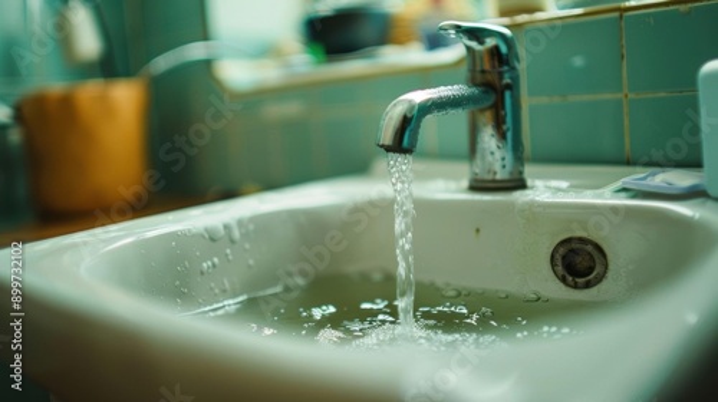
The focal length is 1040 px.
Quick one: the yellow container at column 85, row 144 or the chrome faucet at column 480, row 105, which is farther out from the camera? Answer: yellow container
Quick one: point column 549, row 274 or point column 274, row 29, which is farther out from the camera? Answer: point column 274, row 29
Quick one: point column 448, row 142 or the drain cover at column 579, row 262, which is farther out from the camera? Answer: point column 448, row 142
i need the depth for point column 621, row 132
Use cm. Just the number. Answer: 94.1
What is the direct line distance between the yellow container at column 85, row 144 and the drain cover at column 579, row 262, in cm? Just the number. Answer: 70.1
